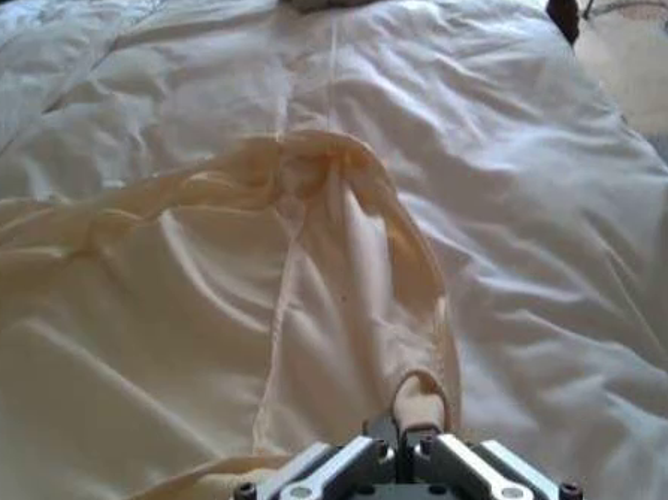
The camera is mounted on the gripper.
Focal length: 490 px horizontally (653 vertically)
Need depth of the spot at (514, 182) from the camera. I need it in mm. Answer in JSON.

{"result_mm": 556}

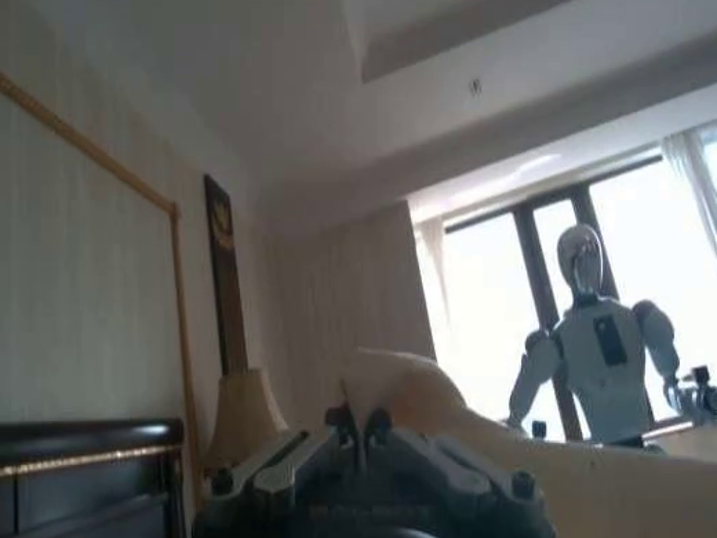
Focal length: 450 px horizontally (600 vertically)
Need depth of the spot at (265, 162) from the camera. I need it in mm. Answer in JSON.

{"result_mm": 3169}

